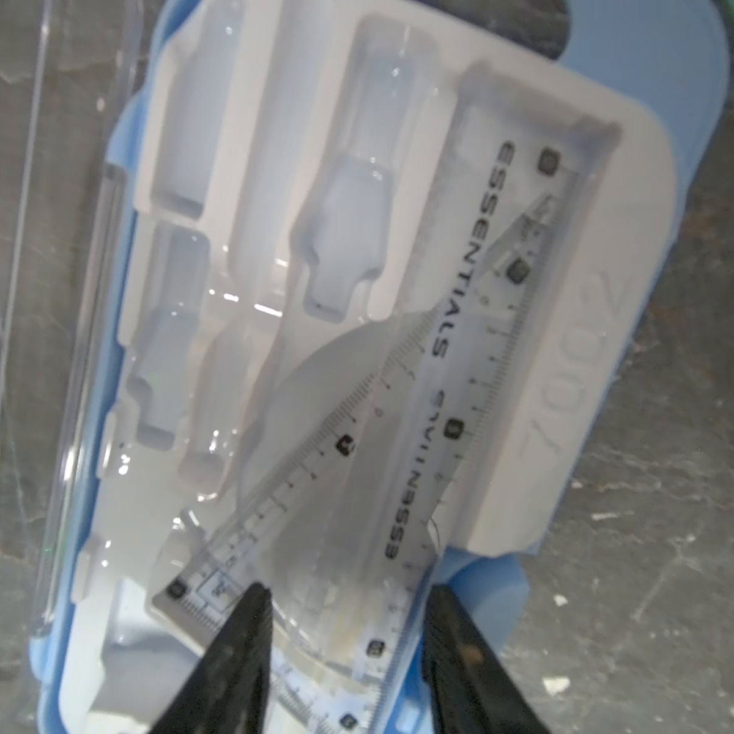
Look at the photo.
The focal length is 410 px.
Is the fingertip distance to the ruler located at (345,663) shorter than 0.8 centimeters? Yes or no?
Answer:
no
